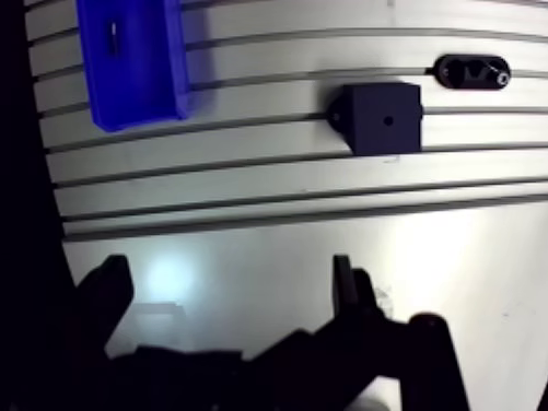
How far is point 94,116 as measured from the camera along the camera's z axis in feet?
1.385

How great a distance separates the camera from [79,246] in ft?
1.785

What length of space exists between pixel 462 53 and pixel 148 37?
38.7 cm

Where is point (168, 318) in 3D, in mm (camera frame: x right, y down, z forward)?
(-154, 163, 580)

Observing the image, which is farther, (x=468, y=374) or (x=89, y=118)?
(x=468, y=374)

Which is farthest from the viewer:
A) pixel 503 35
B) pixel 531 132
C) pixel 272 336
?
pixel 272 336

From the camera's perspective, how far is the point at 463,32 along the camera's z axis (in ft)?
1.505

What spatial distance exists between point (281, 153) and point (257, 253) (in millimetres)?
133

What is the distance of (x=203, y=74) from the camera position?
0.480 metres

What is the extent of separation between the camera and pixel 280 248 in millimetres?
541

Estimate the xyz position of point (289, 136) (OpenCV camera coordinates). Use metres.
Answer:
(0.018, -0.084, 0.503)

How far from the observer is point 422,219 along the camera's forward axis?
0.525 meters

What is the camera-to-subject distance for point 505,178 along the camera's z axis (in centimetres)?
51.6

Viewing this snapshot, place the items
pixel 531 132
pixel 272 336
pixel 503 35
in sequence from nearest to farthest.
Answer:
1. pixel 503 35
2. pixel 531 132
3. pixel 272 336

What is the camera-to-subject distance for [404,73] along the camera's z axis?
480mm

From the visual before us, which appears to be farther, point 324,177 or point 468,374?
point 468,374

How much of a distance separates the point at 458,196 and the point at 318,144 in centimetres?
20.3

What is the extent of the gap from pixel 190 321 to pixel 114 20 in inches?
16.56

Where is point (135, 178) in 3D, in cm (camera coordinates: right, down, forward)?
(-18.1, -3.5, 52.4)

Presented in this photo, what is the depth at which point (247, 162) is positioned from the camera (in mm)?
521

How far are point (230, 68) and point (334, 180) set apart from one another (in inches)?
7.42

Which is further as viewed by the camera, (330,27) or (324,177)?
(324,177)

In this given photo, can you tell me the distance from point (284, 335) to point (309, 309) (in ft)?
0.187
